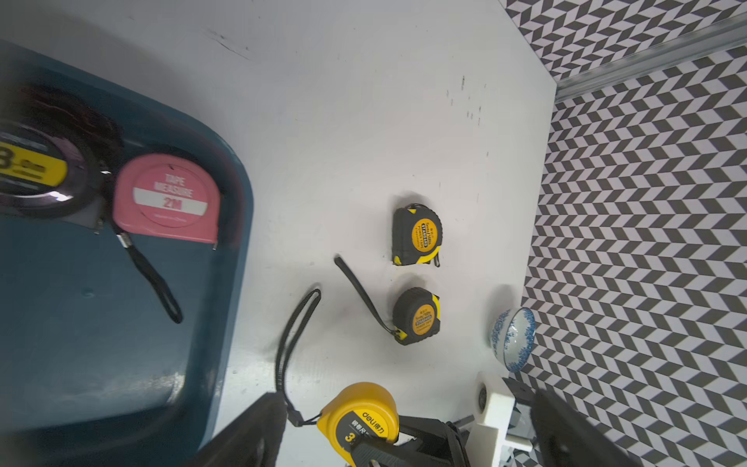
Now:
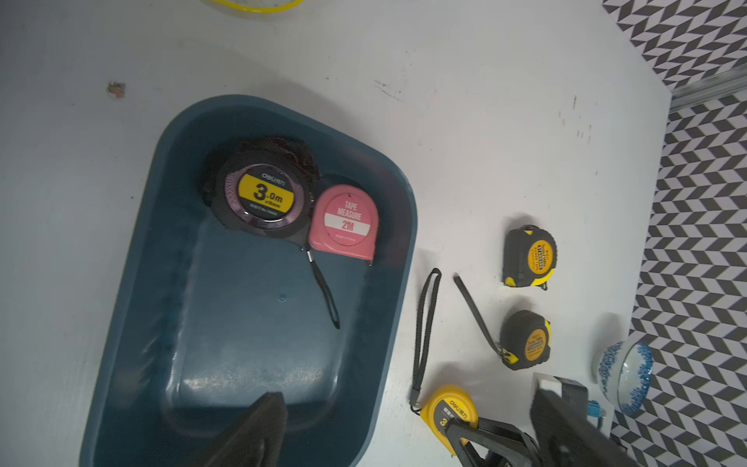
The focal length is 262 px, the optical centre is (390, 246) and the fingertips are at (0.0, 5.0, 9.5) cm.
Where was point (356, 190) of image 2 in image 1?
[181, 161]
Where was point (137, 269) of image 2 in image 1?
out of view
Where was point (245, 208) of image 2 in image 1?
out of view
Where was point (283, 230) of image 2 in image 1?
[55, 208]
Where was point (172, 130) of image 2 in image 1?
out of view
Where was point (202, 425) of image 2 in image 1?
out of view
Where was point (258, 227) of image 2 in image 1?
[6, 205]
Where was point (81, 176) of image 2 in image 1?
out of view
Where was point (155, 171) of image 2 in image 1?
out of view
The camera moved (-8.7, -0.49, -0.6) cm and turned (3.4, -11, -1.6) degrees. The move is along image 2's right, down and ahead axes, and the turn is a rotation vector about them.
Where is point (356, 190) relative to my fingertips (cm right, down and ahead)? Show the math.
Same point in image 1: (181, 161)
Lens distortion: small
Corrected for the turn = (181, 161) rotated by (-3.4, 11, 1.6) degrees = (257, 182)
Parallax in x = 257 - 356 = -99 px
Pixels from centre = 257 - 390 = -133 px
Depth = (focal length * move right - pixels from centre * move ahead) / parallax = (262 * (-8.7) - (-133) * (-0.6)) / (-99) = (-2279.4 - 79.8) / (-99) = -2359.2 / (-99) = 23.8 cm
Right of the camera: about -3.2 cm
Down from the camera: about -4.8 cm
Offset = (right, down, depth) - fingertips = (-3.2, -4.8, 23.8) - (0.0, 5.0, 9.5) = (-3.2, -9.8, 14.3) cm
Would closing now pinch that exact spot? no
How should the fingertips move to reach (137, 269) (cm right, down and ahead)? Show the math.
Same point in image 1: out of view, so can't triangulate
Depth by eye: about 14.6 cm
Right of the camera: about -14.3 cm
Down from the camera: about 1.2 cm
Offset = (right, down, depth) - fingertips = (-14.3, 1.2, 14.6) - (0.0, 5.0, 9.5) = (-14.3, -3.8, 5.1) cm
Would closing now pinch that exact spot? no
